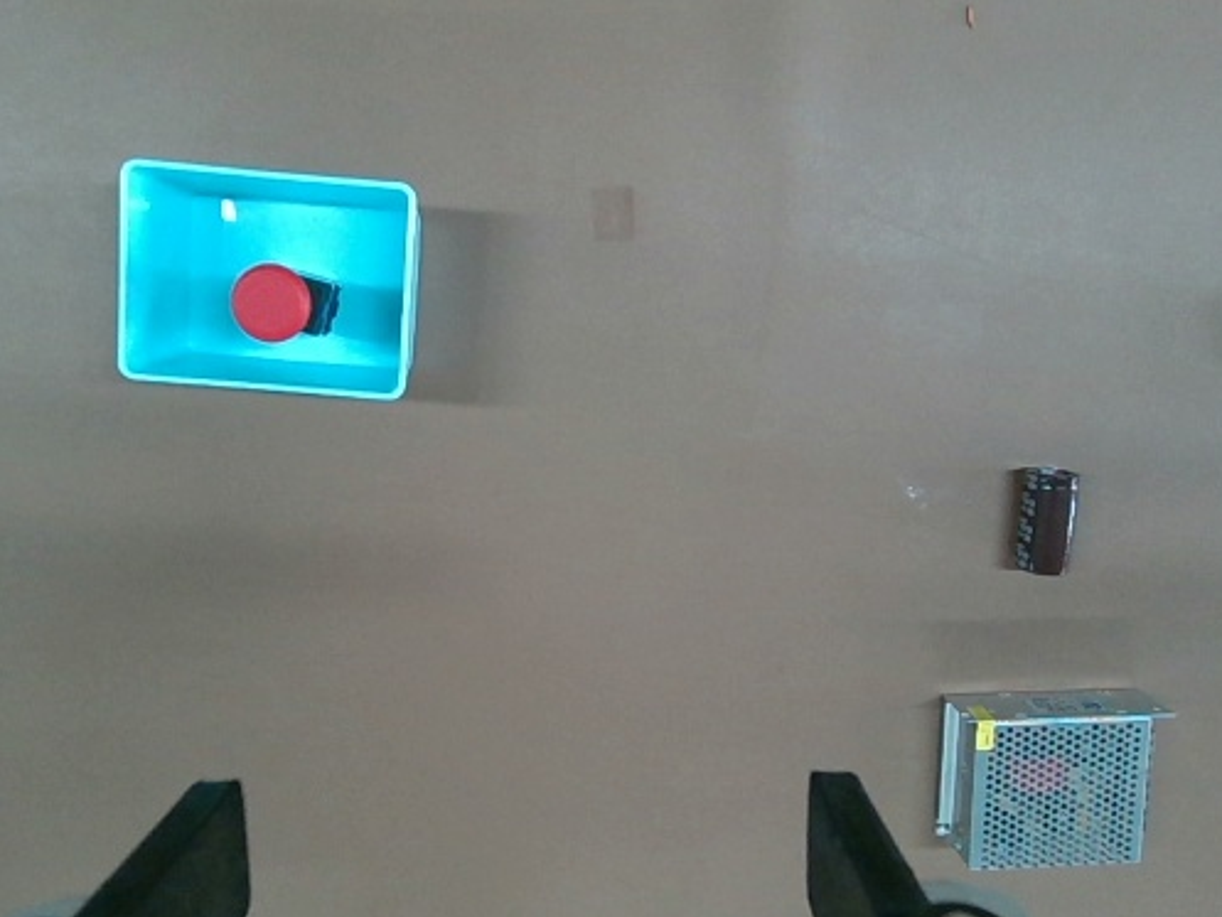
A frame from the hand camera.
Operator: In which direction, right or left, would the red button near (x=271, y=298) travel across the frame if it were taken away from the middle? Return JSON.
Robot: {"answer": "left"}
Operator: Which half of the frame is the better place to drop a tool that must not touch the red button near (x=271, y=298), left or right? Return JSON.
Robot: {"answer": "right"}
